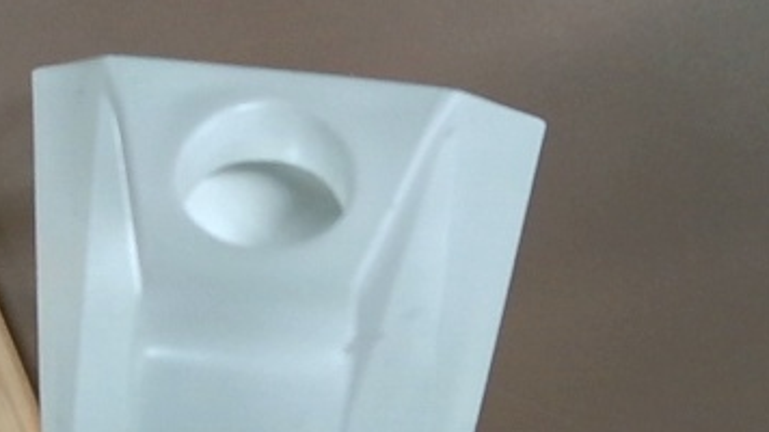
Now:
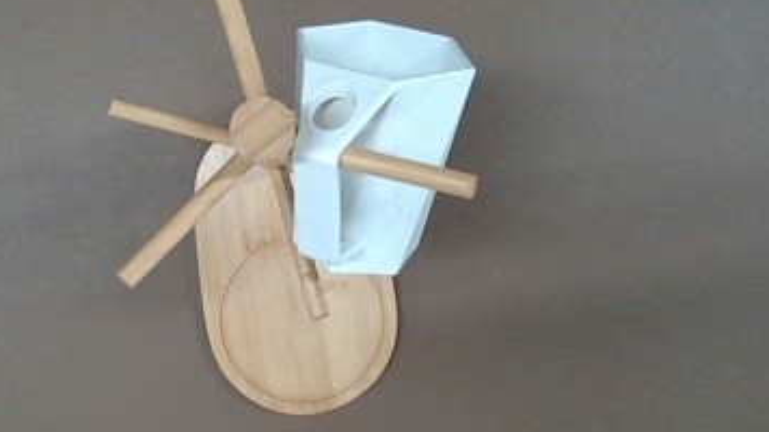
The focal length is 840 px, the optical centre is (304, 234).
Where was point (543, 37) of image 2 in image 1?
[167, 27]
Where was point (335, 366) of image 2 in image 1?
out of view
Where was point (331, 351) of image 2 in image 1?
out of view
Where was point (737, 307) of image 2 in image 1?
hidden
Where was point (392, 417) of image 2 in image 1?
out of view
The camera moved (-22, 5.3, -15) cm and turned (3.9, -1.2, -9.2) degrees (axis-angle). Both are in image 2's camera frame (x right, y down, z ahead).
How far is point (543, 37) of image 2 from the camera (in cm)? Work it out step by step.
Same point in image 1: (167, 27)
Lens distortion: small
Without the rotation = (167, 27) rotated by (-3.9, 1.2, 9.2) degrees = (217, 70)
Disparity in x = 217 - 543 = -326 px
Pixels from centre = 217 - 304 = -87 px
Depth = (focal length * move right - pixels from centre * move ahead) / disparity = (840 * (-22) - (-87) * (-15)) / (-326) = (-18480 - 1305) / (-326) = -19785 / (-326) = 60.7 cm
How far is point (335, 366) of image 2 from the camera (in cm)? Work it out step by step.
Same point in image 1: out of view, so can't triangulate
Estimated depth ~ 60.7 cm
